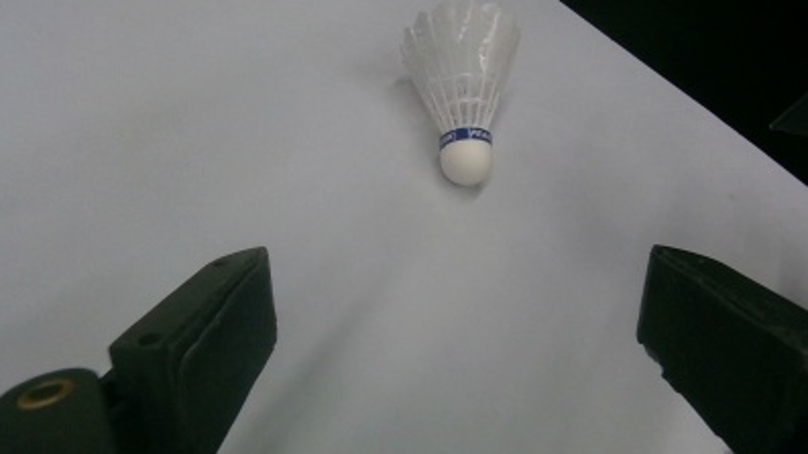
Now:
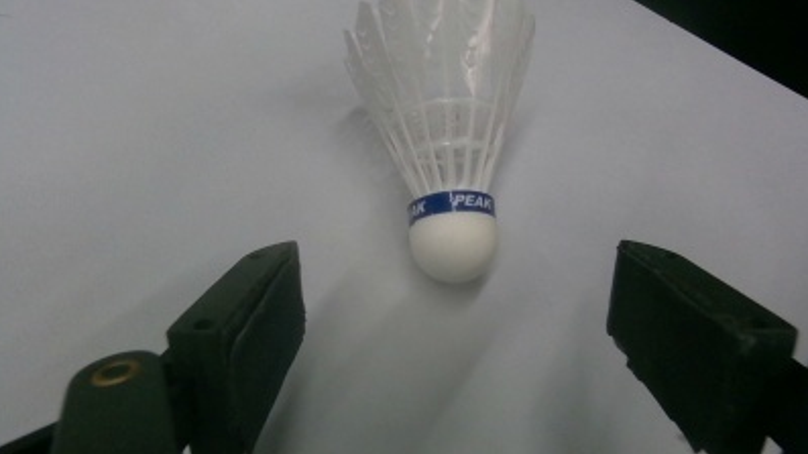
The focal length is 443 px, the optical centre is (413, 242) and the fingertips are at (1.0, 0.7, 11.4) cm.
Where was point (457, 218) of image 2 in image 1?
[471, 143]
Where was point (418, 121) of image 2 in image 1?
[451, 86]
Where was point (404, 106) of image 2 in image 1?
[443, 77]
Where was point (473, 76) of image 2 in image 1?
[484, 62]
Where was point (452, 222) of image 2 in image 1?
[468, 146]
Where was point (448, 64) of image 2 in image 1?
[471, 53]
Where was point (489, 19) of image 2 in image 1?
[495, 29]
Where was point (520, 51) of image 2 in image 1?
[511, 50]
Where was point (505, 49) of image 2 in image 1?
[503, 47]
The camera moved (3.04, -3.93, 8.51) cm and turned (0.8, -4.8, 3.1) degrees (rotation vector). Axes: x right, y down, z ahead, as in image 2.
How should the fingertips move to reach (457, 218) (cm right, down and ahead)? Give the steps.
In image 1: (471, 143)
Lens distortion: small
Corrected for the turn = (471, 143) rotated by (-0.8, 4.8, -3.1) degrees = (504, 144)
Parallax in y = 144 − 218 = -74 px
Pixels from centre = 144 − 242 = -98 px
Depth = (focal length × move down − pixels from centre × move ahead) / parallax = (443 × (-3.93) − (-98) × 8.51) / (-74) = (-1740.99 − (-833.98)) / (-74) = -907.01 / (-74) = 12.3 cm
Right of the camera = (x − centre x) × depth / focal length = (457 − 413) × 12.3 / 443 = 1.2 cm
Down from the camera = (y − centre y) × depth / focal length = (218 − 242) × 12.3 / 443 = -0.7 cm
From the fingertips = (right, down, depth) − fingertips = (1.2, -0.7, 12.3) − (1.0, 0.7, 11.4) = (0.2, -1.4, 0.9) cm
Would closing now pinch that exact spot? maybe
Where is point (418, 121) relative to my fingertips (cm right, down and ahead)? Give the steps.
In image 1: (451, 86)
Lens distortion: small
Corrected for the turn = (451, 86) rotated by (-0.8, 4.8, -3.1) degrees = (480, 89)
Parallax in x = 480 − 418 = 62 px
Pixels from centre = 480 − 413 = 67 px
Depth = (focal length × move right − pixels from centre × move ahead) / parallax = (443 × 3.04 − 67 × 8.51) / 62 = (1346.72 − 570.17) / 62 = 776.55 / 62 = 12.5 cm
Right of the camera = (x − centre x) × depth / focal length = (418 − 413) × 12.5 / 443 = 0.1 cm
Down from the camera = (y − centre y) × depth / focal length = (121 − 242) × 12.5 / 443 = -3.4 cm
From the fingertips = (right, down, depth) − fingertips = (0.1, -3.4, 12.5) − (1.0, 0.7, 11.4) = (-0.9, -4.1, 1.1) cm
Would closing now pinch that exact spot? no
